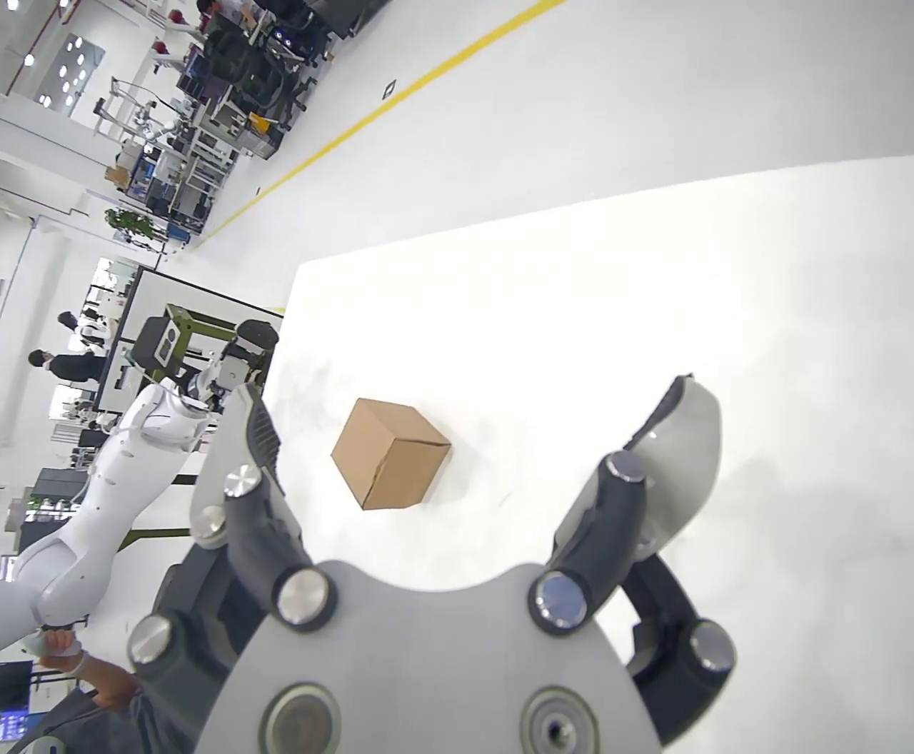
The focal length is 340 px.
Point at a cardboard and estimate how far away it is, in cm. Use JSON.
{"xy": [388, 454], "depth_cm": 32.5}
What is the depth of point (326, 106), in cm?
281.1
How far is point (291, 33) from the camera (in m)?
2.90
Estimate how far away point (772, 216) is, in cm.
21.5
